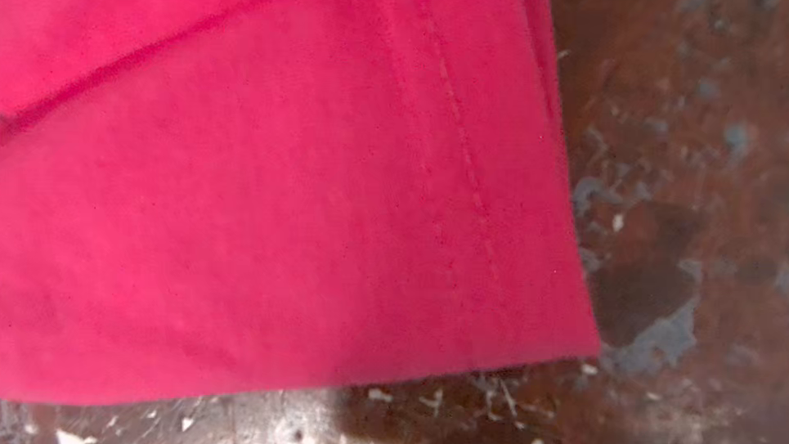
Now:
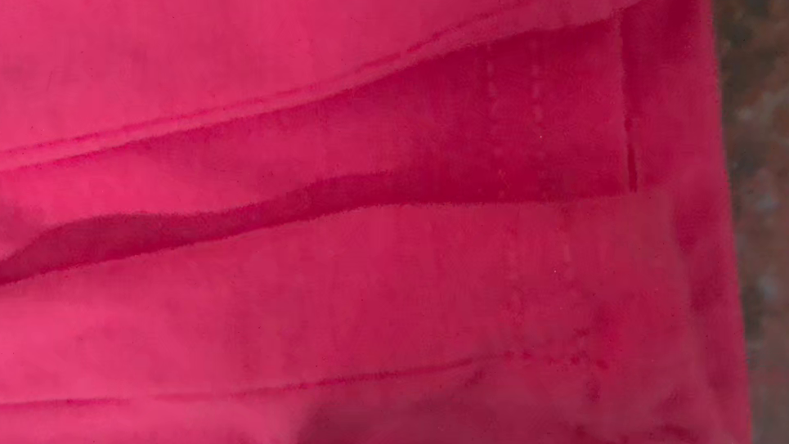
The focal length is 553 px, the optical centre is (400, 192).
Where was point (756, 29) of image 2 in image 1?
out of view
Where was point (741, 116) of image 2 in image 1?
out of view
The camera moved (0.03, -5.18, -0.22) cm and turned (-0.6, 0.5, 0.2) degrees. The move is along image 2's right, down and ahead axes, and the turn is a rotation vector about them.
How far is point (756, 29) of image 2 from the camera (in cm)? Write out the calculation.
In image 1: out of view, so can't triangulate
Depth by eye ≈ 8.0 cm
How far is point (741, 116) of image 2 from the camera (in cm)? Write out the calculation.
In image 1: out of view, so can't triangulate
Depth by eye ≈ 8.3 cm
